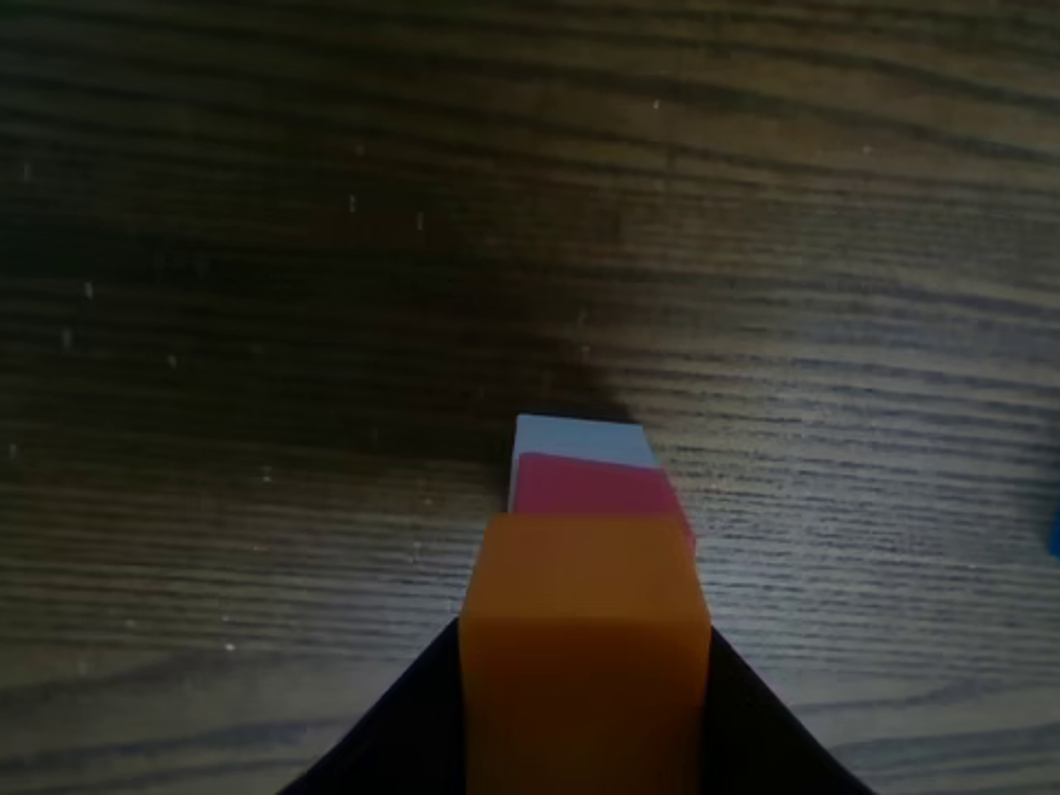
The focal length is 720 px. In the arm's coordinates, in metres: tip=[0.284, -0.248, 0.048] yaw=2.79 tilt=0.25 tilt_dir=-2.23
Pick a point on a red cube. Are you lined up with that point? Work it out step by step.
Red cube: at (595, 491)
Going straight down, the gripper lands at: (577, 662)
Offset right in the image ≈ 0.004 m
Offset up in the image ≈ 0.016 m
Image right, in the arm's axes = (cos(yaw), sin(yaw)) = (cos(2.79), sin(2.79)) = (-0.939, 0.344)
Image up, in the arm's axes = (-sin(yaw), cos(yaw)) = (-0.344, -0.939)
Move = offset right * image right + offset up * image up = 0.004 * (-0.939, 0.344) + 0.016 * (-0.344, -0.939) = (-0.009, -0.014) m
Target = tip + move = (0.284, -0.248) + (-0.009, -0.014) = (0.275, -0.262) m
Distance to move = sqrt((-0.009)^2 + (-0.014)^2) = 0.017 m
Lined up (within 0.02 m)? 0.017 < 0.02, so yes
